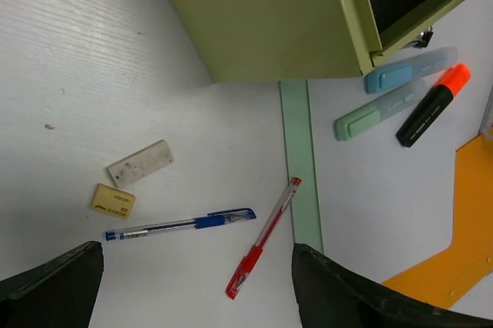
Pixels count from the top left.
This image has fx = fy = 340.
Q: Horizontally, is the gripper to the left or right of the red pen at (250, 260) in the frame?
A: left
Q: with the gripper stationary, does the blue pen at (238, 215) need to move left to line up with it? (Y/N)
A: Y
